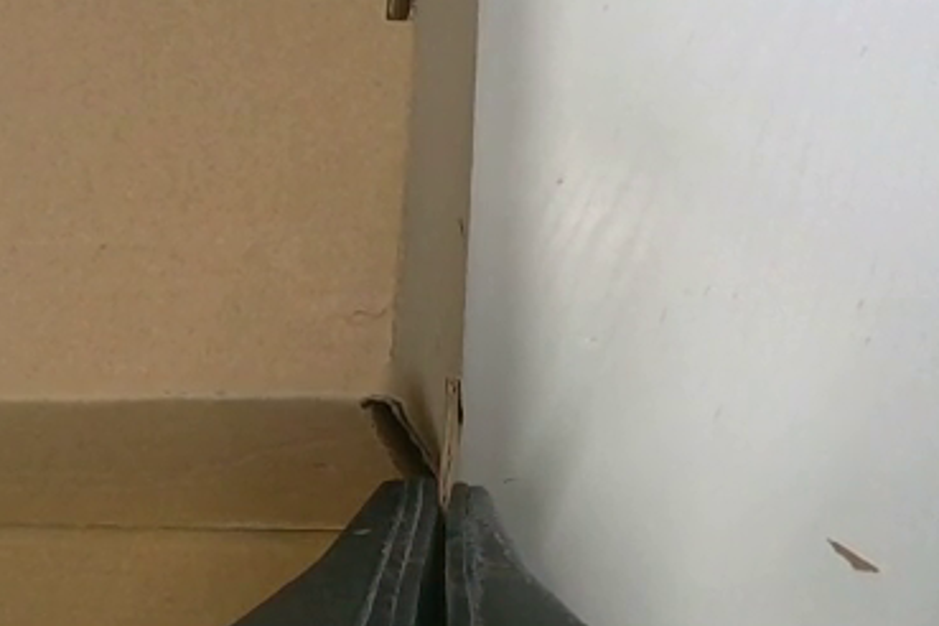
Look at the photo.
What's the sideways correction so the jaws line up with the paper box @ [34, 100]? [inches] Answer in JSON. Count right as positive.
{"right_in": -2.5}

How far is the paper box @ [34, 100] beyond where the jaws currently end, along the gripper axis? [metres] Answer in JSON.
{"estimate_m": 0.047}

